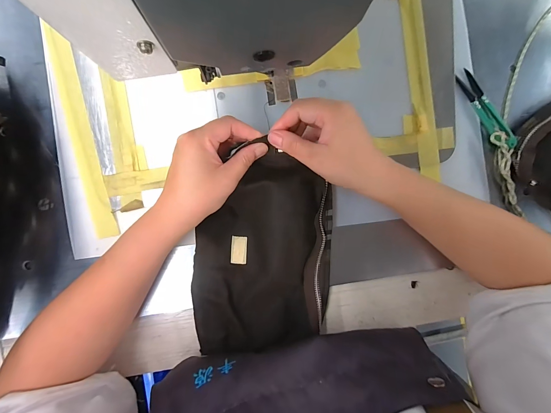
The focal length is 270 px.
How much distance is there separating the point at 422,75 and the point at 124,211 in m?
0.375

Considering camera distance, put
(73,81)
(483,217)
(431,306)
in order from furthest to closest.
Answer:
(431,306), (73,81), (483,217)

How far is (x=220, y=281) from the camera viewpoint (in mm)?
296

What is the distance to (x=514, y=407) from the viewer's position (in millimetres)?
202

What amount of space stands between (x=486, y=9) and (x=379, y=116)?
178 millimetres

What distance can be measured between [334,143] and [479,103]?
212 mm

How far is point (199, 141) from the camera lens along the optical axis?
0.230 metres

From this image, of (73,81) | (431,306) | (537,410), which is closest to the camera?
(537,410)

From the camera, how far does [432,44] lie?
1.018 ft

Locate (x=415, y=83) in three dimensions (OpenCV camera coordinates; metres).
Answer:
(0.163, -0.144, 0.311)

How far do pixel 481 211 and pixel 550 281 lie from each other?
9.2 centimetres

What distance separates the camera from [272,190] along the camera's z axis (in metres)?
0.272

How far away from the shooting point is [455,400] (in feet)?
0.667

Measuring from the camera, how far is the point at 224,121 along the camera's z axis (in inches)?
9.49

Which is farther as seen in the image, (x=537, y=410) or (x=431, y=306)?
(x=431, y=306)

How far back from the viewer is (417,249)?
14.32 inches

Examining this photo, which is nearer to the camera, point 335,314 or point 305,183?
point 305,183

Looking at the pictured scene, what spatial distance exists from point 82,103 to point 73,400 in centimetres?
29.1

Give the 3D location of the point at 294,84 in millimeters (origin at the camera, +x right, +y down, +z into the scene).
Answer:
(22, -139, 303)

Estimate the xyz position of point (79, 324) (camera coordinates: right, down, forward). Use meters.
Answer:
(-0.173, 0.105, 0.235)

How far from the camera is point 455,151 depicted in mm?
316

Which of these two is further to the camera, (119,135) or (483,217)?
(119,135)

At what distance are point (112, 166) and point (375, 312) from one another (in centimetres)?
35.3
